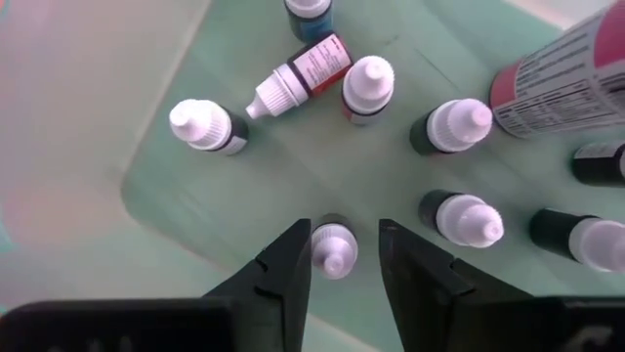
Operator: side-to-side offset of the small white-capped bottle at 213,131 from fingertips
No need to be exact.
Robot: Left by 2 in.
